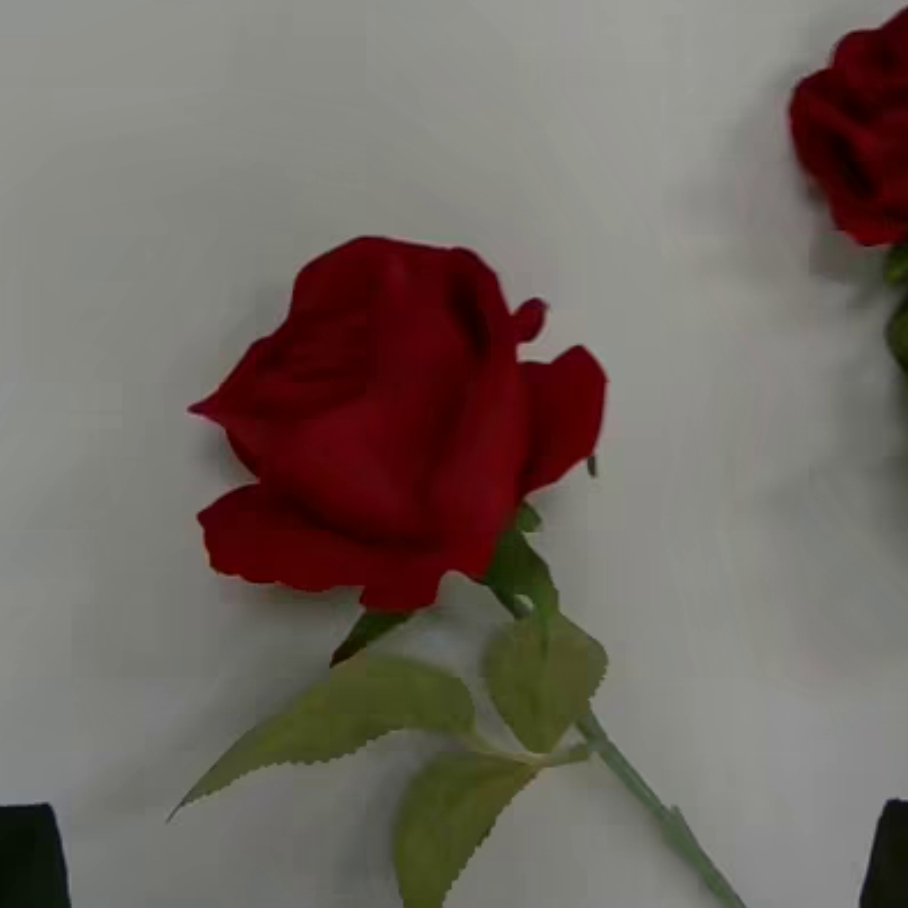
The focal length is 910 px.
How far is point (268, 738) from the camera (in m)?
0.214
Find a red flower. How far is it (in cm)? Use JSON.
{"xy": [390, 420], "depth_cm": 17.8}
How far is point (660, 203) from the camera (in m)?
0.278
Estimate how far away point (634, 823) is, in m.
0.272
